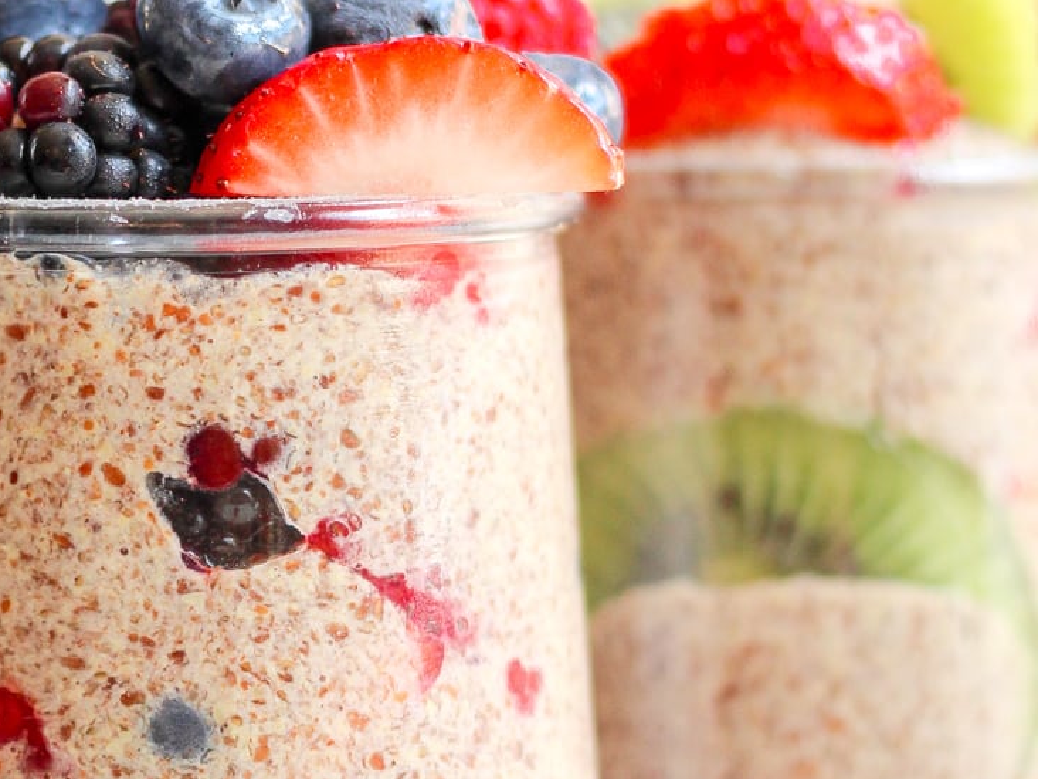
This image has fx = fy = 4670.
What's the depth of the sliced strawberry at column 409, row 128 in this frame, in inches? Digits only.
17.3
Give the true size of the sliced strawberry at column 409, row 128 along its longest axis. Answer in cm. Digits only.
3.6
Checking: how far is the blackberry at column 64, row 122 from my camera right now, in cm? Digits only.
43.8
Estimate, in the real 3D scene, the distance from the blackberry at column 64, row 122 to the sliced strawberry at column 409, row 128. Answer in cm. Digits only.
3.2
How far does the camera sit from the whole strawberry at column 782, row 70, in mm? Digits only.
493
